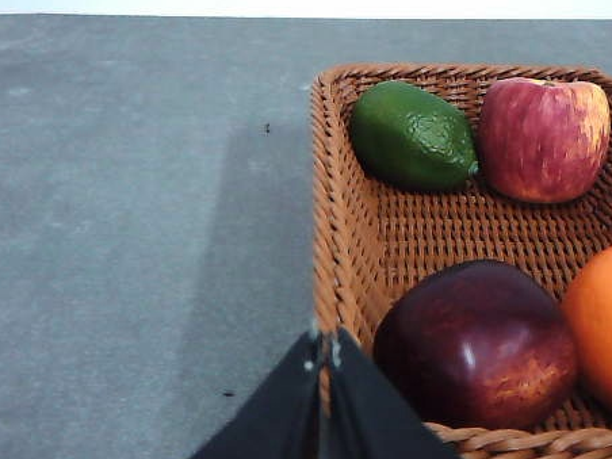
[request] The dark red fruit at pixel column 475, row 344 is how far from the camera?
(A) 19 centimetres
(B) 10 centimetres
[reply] A
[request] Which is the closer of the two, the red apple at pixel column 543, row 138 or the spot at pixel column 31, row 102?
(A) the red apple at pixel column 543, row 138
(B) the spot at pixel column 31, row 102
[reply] A
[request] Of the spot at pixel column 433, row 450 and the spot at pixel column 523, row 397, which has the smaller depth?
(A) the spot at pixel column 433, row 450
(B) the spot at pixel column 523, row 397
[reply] A
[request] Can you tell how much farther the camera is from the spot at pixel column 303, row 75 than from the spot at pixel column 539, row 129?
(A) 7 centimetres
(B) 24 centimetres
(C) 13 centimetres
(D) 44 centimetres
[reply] B
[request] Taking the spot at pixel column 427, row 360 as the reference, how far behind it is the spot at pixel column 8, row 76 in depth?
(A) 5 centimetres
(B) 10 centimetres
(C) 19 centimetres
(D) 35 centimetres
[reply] D
